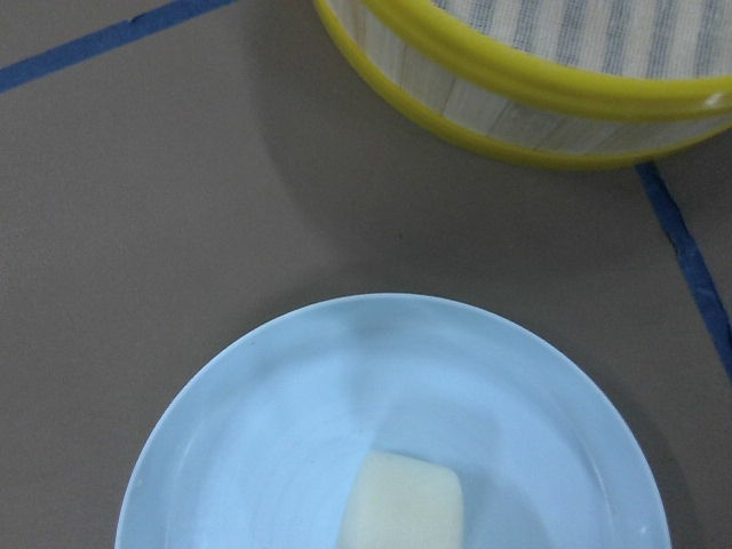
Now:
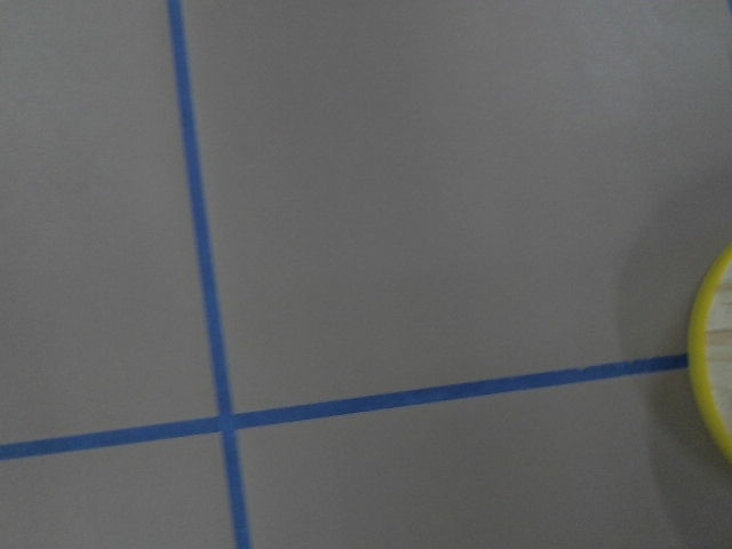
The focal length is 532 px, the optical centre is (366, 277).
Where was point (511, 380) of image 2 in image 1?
[17, 67]
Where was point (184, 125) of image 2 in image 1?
out of view
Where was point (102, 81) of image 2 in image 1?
out of view
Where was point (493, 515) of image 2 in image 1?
[25, 283]
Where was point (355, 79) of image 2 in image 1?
out of view
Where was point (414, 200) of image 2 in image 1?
out of view
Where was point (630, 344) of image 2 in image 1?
out of view
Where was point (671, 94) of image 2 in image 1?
out of view
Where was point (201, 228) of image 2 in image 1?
out of view
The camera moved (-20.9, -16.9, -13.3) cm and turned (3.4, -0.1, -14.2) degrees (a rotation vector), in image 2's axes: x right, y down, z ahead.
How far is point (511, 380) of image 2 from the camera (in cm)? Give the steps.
Match in image 1: (17, 67)
Lens distortion: small
Corrected for the turn = (17, 67) rotated by (-3.4, 0.1, 14.2) degrees = (84, 26)
Shift in x = 84 - 511 = -427 px
Pixels from centre = 84 - 366 = -282 px
Depth = (focal length · move right - pixels from centre · move ahead) / shift = (532 · (-20.9) - (-282) · (-13.3)) / (-427) = (-11118.8 - 3750.6) / (-427) = -14869.4 / (-427) = 34.8 cm
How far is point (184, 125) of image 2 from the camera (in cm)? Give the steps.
Match in image 1: out of view, so can't triangulate
Estimated depth ≈ 36.5 cm
